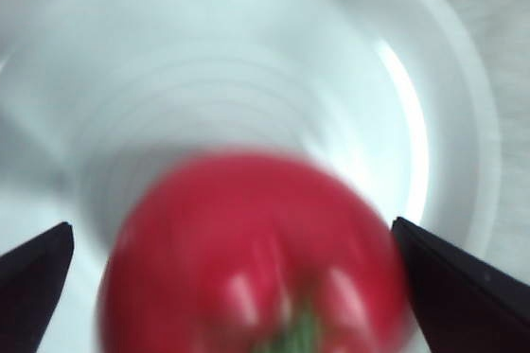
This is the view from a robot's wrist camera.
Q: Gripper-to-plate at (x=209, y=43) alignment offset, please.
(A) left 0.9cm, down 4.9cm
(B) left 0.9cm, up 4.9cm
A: B
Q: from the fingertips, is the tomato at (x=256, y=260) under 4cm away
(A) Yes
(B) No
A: A
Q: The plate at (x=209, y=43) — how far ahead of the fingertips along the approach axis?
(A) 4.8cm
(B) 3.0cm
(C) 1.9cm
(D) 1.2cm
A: B
